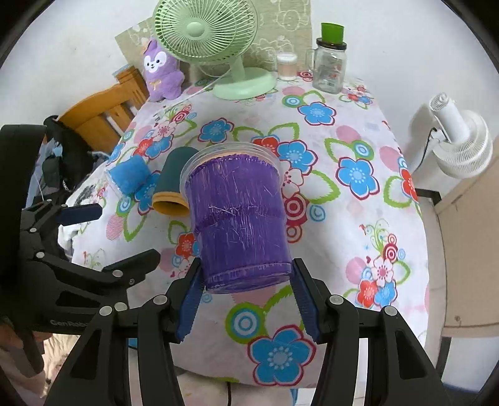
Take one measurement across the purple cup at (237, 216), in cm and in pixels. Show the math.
Physical size ≈ 5.4 cm
Edges: (192, 228), (283, 205)
Apparent size = √((283 - 192)² + (228 - 205)²) = 94 px
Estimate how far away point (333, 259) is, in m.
0.235
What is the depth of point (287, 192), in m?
0.287
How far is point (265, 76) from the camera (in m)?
0.418
